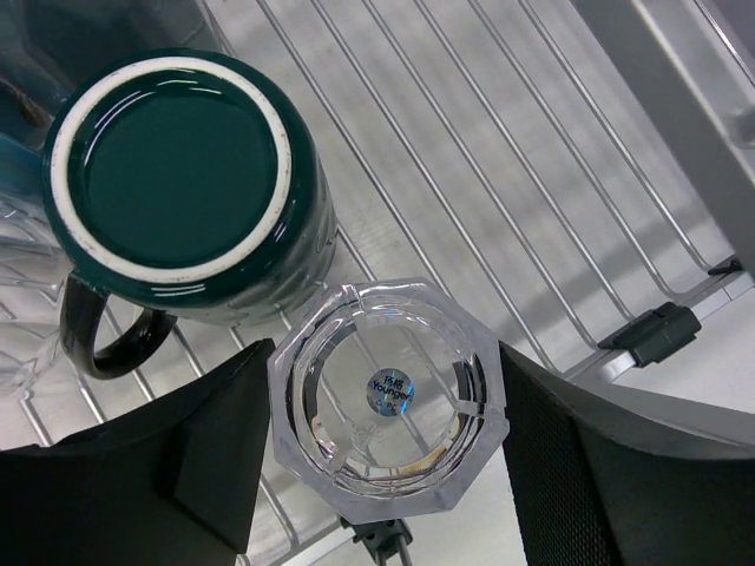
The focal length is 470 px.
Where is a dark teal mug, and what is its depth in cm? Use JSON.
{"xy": [190, 206], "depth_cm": 13.7}
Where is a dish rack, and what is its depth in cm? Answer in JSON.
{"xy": [499, 168], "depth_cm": 27.6}
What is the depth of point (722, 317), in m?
0.275
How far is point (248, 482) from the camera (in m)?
0.118
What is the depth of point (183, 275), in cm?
13.3
